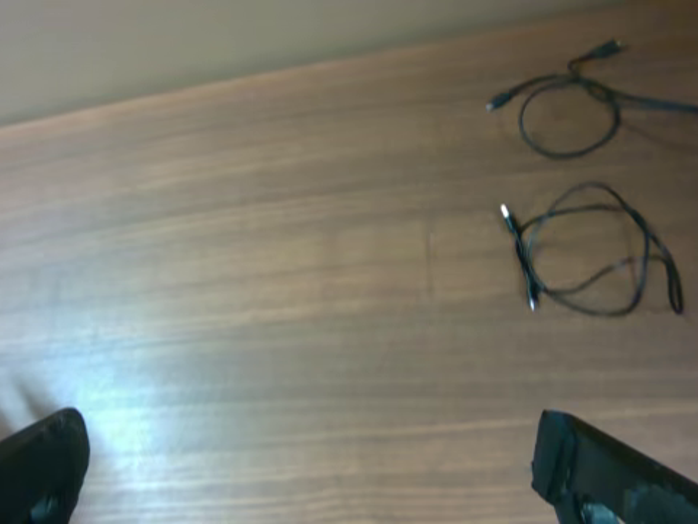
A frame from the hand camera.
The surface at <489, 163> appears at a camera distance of 557 millimeters.
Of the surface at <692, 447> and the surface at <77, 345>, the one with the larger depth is the surface at <77, 345>.
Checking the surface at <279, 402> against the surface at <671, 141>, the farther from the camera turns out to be the surface at <671, 141>.
